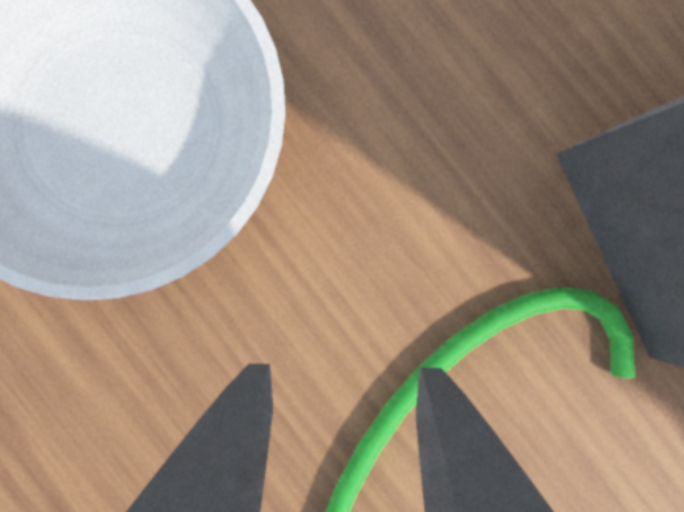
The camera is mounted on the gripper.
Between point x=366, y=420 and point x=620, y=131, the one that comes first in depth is point x=620, y=131.
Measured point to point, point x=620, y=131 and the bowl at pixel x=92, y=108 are 0.13 meters apart.
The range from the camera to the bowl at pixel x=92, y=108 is 0.14 meters.
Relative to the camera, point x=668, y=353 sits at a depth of 0.14 meters.
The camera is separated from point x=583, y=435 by 0.15 meters.
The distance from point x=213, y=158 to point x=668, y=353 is 0.13 meters.
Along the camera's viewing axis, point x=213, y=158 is 0.14 meters out.
